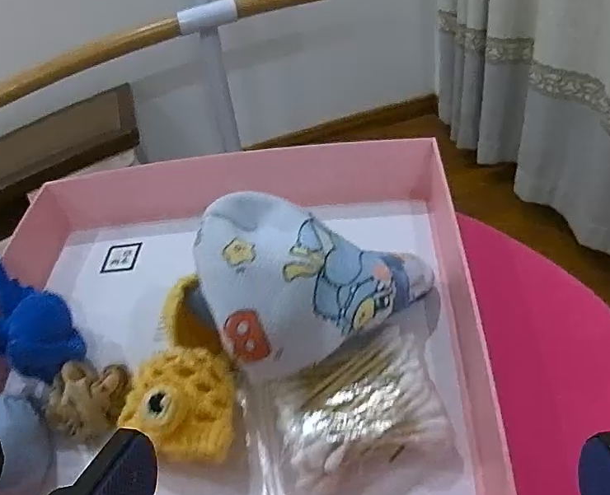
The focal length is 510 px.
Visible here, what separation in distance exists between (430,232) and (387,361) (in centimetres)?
11.9

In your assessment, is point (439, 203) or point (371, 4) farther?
point (371, 4)

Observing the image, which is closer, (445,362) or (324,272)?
(324,272)

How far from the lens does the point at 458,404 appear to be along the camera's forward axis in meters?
0.21

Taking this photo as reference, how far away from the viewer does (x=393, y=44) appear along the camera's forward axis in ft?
5.02

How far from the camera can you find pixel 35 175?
1.13m

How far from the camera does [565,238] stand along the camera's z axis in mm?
1221

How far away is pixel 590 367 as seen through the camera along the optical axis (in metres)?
0.22

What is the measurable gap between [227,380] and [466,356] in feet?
0.36

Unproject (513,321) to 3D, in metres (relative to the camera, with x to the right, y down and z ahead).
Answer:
(0.109, 0.038, 0.250)

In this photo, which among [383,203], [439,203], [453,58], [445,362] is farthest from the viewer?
[453,58]

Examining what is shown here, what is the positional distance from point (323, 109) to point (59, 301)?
4.755 feet

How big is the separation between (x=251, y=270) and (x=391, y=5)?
4.869 ft

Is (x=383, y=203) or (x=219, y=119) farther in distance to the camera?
(x=219, y=119)

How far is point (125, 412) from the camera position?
0.21 m

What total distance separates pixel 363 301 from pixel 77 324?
0.19 meters

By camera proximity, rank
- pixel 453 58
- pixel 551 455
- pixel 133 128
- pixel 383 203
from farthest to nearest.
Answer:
pixel 453 58, pixel 133 128, pixel 383 203, pixel 551 455

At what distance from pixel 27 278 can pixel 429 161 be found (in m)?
0.27

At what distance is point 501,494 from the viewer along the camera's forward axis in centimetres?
15.7

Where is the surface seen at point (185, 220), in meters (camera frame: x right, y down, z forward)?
(-0.083, -0.020, 0.348)

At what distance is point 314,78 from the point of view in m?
1.53

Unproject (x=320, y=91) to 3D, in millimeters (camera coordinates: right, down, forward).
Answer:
(40, -495, 1562)

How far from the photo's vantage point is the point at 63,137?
3.885ft
